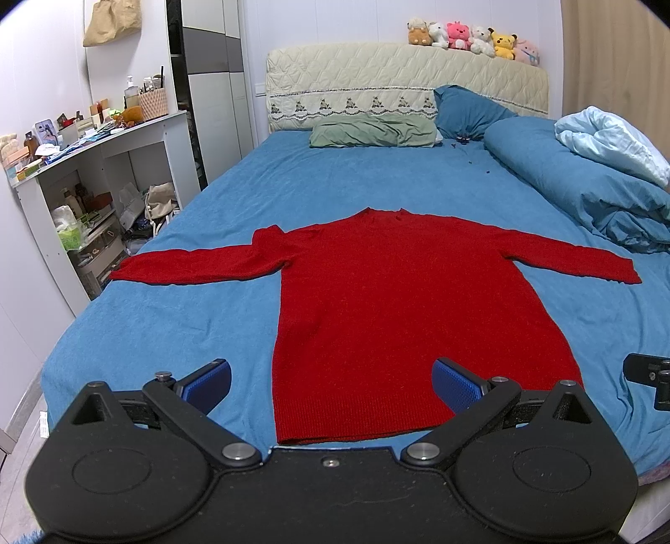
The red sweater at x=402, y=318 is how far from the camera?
438 millimeters
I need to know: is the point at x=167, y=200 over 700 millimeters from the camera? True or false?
true
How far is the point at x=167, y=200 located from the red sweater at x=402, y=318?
1044 millimeters
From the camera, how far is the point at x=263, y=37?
1435 millimeters
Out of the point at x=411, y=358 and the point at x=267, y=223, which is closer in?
the point at x=411, y=358
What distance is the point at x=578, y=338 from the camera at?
366 millimeters
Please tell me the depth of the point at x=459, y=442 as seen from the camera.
61 millimeters
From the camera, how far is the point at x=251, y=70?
1566 millimeters
